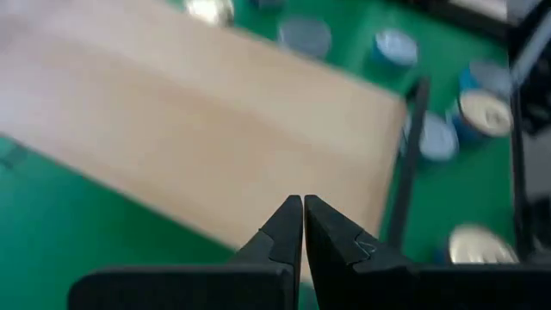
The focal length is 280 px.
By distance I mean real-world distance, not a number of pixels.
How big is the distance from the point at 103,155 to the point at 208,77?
0.113 metres

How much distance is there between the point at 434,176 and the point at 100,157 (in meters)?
0.421

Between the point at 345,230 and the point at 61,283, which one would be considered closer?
the point at 345,230

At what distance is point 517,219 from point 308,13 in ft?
1.613

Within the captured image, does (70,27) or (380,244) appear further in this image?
(70,27)

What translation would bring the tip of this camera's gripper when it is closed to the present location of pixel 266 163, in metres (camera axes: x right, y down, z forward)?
(-0.020, -0.014, 0.123)

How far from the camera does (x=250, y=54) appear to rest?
0.922ft

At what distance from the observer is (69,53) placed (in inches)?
9.72

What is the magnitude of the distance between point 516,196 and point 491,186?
4.0 cm

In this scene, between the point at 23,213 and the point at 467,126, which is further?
the point at 467,126

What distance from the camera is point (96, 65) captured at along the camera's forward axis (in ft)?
0.813

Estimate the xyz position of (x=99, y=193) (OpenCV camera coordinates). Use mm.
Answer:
(-222, 44, 344)

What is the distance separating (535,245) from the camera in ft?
1.213

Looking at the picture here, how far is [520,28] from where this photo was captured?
0.567 m

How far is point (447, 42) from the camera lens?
56.6 cm

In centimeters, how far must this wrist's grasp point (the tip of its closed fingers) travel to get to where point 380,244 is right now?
4.5

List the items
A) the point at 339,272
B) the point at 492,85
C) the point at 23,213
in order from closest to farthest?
the point at 339,272
the point at 23,213
the point at 492,85

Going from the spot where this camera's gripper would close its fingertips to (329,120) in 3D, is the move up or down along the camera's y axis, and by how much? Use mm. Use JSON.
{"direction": "up", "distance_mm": 54}

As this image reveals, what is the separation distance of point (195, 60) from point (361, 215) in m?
0.208

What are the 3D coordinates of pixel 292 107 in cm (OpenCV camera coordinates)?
(1.3, -4.7, 26.0)

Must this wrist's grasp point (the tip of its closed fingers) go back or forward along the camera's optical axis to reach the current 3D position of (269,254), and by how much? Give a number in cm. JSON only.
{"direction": "back", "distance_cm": 4.8}

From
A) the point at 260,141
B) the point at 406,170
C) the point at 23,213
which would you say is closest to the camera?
the point at 406,170

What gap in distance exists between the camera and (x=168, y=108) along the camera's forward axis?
0.242m

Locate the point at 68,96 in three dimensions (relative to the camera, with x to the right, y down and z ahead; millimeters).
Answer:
(-173, -50, 227)

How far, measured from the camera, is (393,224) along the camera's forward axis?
0.183 metres

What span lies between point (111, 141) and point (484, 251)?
0.422m

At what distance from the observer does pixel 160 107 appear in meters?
0.242
